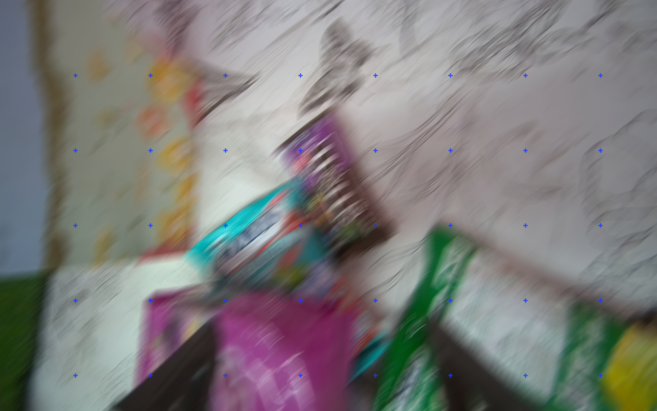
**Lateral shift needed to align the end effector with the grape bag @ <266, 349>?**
1.2 inches to the left

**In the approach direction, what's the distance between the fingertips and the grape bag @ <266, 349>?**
0.5 inches

